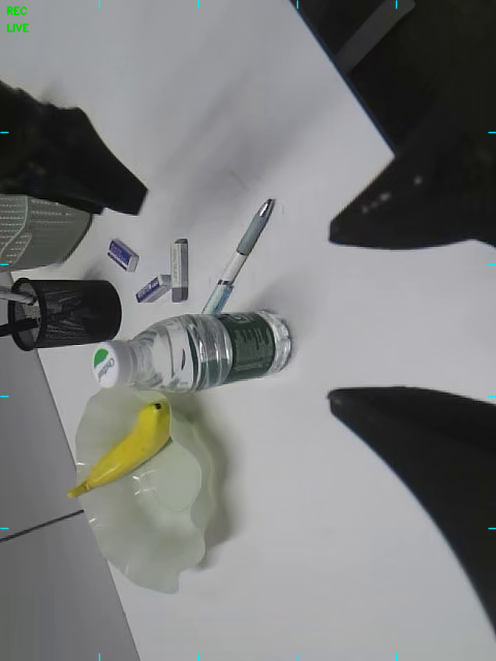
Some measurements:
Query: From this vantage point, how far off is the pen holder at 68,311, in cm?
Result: Estimated at 55.8 centimeters.
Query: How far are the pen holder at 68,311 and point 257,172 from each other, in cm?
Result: It's about 25.7 centimeters.
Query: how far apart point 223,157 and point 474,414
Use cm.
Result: About 42.3 centimeters.
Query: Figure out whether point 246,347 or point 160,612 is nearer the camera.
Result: Point 246,347 is closest.
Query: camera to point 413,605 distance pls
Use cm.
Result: The depth is 37.8 centimeters.
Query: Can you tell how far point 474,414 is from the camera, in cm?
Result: Approximately 9.3 centimeters.
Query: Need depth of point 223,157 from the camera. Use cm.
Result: It's about 47.5 centimeters away.
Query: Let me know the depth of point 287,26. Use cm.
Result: That's 41.7 centimeters.
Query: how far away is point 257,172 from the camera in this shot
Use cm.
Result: Close to 44.9 centimeters.
